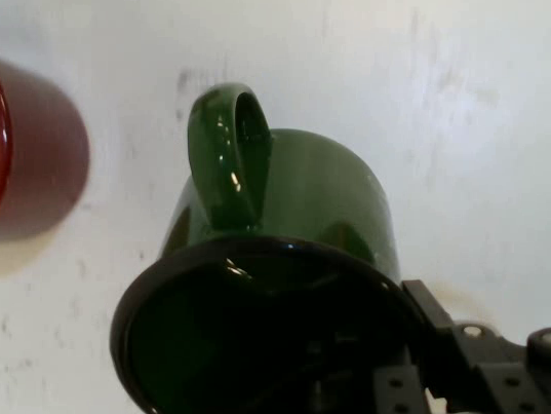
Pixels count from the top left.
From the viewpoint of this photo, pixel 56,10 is 12.0 inches away.
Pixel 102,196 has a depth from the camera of 12.0 inches.
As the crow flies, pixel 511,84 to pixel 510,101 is 0.3 inches.
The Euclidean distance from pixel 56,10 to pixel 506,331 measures 10.3 inches.
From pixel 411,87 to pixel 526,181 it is 2.6 inches.
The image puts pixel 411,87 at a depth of 11.2 inches.
